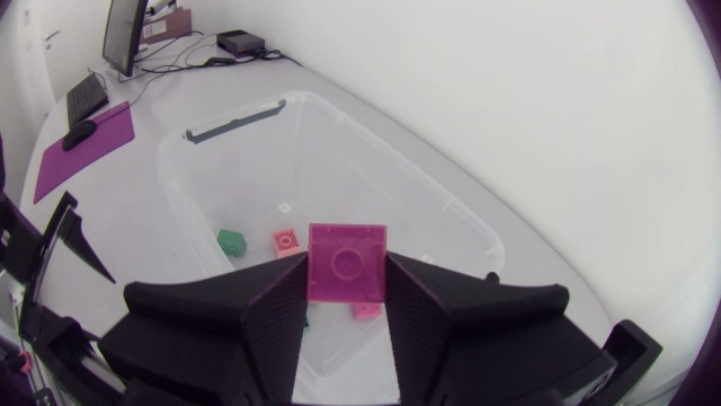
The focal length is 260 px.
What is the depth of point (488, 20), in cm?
35.7
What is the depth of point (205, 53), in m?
0.791
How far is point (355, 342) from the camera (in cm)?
26.9
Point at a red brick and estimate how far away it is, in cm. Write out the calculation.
Location: (346, 262)
Edge pixels: (346, 301), (347, 224)
Size in the image = √((347 − 346)² + (301 − 224)²) = 77 px
Actual size ≈ 3.1 cm
Depth = focal length × actual size ÷ size in the image = 260 × 3.1 ÷ 77 = 10.5 cm
